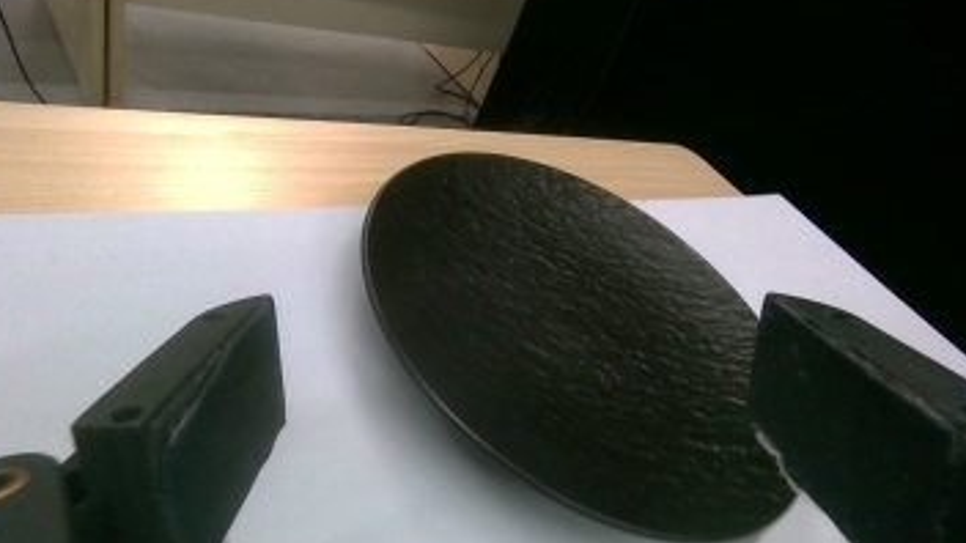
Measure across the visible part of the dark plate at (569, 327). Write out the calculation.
True span ≈ 19.9 cm
Edges: (387, 187), (786, 506)
Span in the image = √((786 − 387)² + (506 − 187)²) = 511 px
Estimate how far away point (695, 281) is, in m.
0.319
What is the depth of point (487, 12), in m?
1.703
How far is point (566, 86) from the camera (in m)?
1.461
